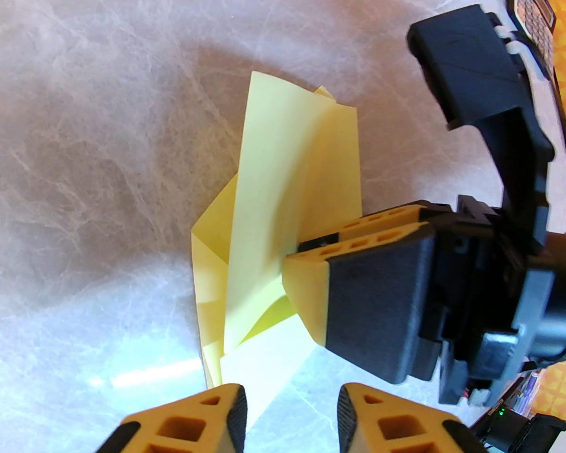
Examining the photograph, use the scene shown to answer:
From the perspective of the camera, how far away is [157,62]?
12.3 centimetres

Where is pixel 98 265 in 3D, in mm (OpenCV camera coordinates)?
(-81, 17, 123)

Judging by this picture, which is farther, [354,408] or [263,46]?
[263,46]

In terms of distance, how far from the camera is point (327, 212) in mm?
169

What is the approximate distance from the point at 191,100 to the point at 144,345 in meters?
0.116

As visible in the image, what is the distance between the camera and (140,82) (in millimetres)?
121

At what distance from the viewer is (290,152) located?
145mm

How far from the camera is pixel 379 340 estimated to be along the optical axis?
0.108m

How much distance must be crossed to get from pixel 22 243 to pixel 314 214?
147 millimetres

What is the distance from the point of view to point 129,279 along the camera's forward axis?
0.428 feet

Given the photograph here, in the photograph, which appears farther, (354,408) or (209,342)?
(209,342)

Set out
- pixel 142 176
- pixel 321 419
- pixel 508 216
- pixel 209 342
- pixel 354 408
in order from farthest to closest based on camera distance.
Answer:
1. pixel 321 419
2. pixel 209 342
3. pixel 142 176
4. pixel 508 216
5. pixel 354 408

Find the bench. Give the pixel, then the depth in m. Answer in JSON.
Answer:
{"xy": [70, 120], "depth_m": 0.110}

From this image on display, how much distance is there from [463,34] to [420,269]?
0.083 m

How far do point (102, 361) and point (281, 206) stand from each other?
0.381ft

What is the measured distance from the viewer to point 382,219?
144 mm

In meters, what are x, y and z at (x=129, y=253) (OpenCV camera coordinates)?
(-0.068, 0.012, 0.129)

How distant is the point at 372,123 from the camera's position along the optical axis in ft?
0.576
